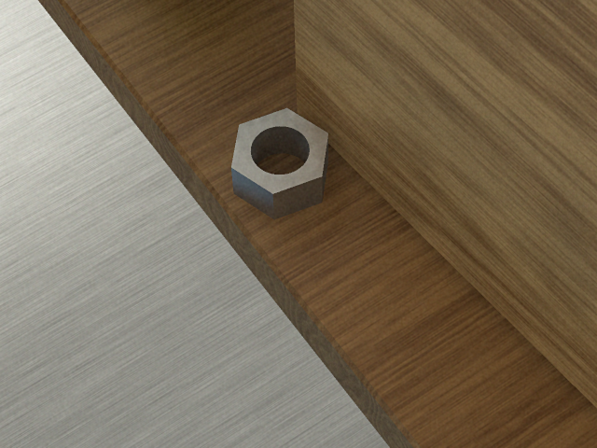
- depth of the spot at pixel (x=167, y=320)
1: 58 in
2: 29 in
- 1
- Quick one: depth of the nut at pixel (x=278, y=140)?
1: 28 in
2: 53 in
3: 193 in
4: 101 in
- 1
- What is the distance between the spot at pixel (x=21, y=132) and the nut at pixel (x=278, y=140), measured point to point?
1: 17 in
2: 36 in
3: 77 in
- 2
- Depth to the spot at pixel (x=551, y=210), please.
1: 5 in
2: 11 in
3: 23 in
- 3
